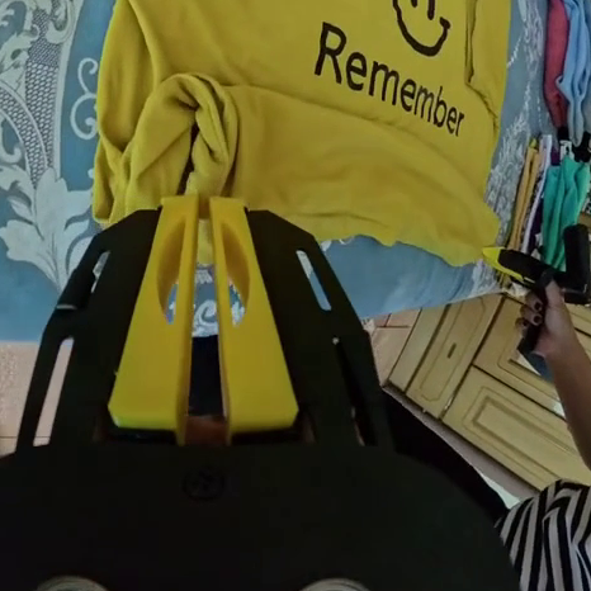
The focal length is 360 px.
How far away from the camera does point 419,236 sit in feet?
1.443

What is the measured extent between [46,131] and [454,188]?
0.482 m

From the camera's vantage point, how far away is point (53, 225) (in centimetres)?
18.2

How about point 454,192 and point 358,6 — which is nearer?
point 358,6

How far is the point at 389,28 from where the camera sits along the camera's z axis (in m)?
0.291

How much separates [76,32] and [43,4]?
2.7cm

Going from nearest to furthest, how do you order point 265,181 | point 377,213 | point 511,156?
point 265,181 < point 377,213 < point 511,156

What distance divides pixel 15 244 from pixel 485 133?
2.122 feet

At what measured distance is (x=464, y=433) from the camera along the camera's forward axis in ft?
5.777

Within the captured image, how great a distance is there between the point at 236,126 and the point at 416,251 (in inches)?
14.56

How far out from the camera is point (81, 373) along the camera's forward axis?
0.211 ft

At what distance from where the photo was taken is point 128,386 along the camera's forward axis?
6.6 centimetres

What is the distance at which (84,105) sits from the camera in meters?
0.160

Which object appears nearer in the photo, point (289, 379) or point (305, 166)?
point (289, 379)

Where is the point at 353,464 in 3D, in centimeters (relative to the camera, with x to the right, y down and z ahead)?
(1.1, 3.0, 6.1)

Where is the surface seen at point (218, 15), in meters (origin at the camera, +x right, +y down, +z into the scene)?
(-0.042, -0.182, 0.182)

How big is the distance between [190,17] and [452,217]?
0.424m

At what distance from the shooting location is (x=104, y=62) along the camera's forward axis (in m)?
0.150

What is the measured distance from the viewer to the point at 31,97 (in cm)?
13.9

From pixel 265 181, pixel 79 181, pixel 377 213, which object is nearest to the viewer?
pixel 79 181

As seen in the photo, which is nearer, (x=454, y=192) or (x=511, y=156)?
(x=454, y=192)

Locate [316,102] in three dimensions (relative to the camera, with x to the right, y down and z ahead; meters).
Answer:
(0.024, -0.158, 0.270)

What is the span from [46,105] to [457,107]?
0.495m
